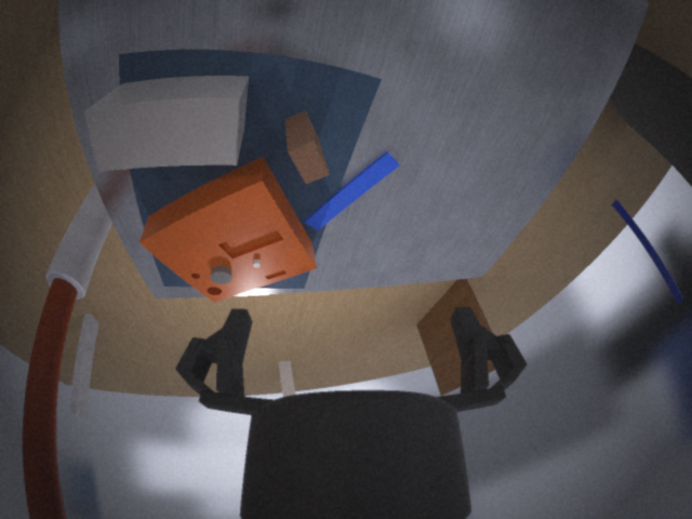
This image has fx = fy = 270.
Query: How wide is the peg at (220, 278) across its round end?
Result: around 3 cm
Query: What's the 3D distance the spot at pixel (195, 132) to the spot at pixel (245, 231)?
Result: around 14 cm
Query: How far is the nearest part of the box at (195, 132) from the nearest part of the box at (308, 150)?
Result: around 4 cm
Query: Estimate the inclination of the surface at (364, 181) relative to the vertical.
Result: around 89°
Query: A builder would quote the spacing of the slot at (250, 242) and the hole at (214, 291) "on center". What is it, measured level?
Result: around 12 cm
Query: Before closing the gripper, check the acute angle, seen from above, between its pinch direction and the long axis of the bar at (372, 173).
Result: around 41°
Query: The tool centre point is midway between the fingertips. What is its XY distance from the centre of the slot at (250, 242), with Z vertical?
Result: around 13 cm
